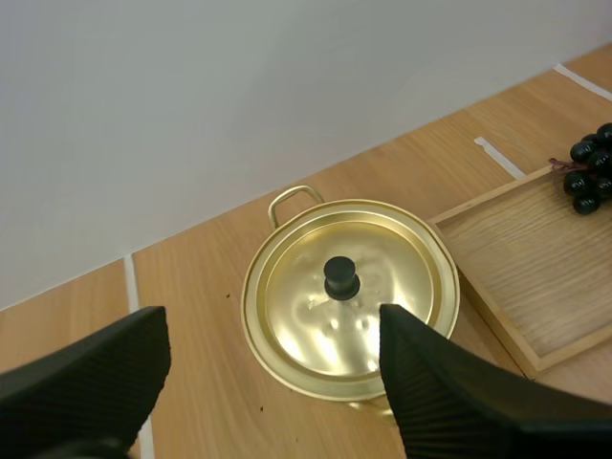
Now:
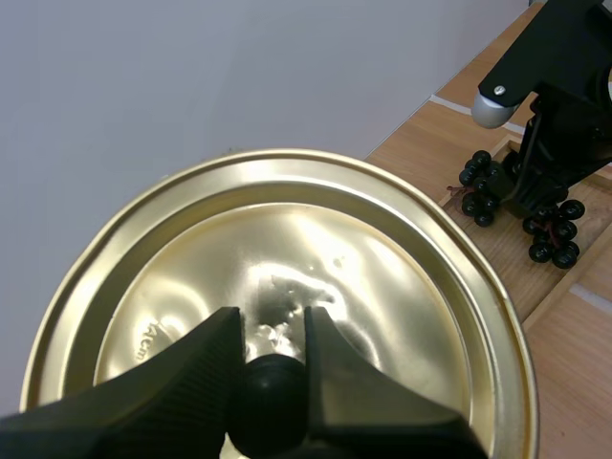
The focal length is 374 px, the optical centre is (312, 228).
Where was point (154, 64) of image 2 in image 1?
out of view
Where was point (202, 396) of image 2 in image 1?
on the gripper
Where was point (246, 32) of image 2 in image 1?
out of view
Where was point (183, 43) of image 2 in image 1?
out of view
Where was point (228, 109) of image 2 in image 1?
out of view
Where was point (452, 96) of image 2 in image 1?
[584, 71]
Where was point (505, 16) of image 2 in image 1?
out of view
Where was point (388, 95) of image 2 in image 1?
[513, 42]
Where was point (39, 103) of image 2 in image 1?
out of view
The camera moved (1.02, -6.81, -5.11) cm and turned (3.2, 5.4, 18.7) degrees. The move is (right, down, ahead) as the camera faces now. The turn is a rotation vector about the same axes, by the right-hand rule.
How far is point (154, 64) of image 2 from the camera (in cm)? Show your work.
Same point in image 1: out of view, so can't triangulate
Depth ≈ 31.3 cm
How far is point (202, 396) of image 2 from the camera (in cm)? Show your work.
Same point in image 1: it moves with the camera, so can't triangulate
Depth ≈ 8.4 cm
